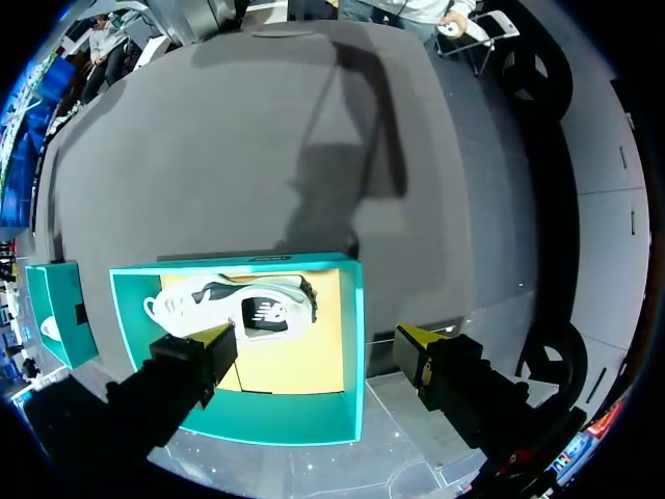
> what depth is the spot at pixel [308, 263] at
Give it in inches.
About 9.2 inches from the camera.
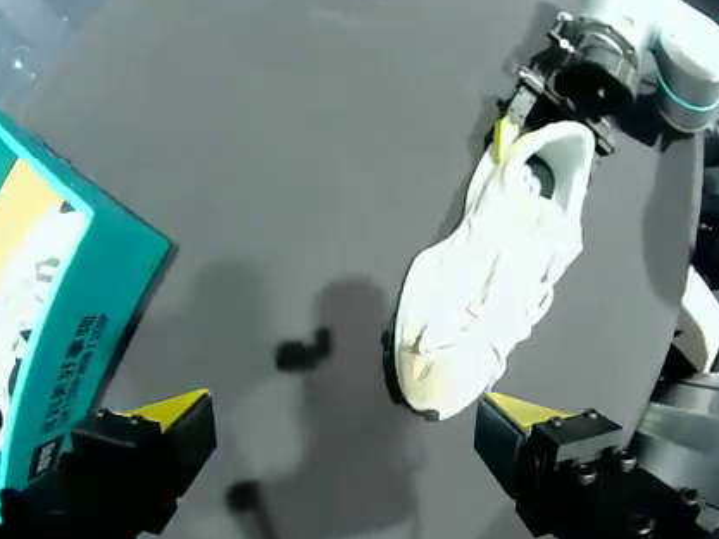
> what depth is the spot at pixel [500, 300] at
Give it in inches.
About 10.3 inches from the camera.
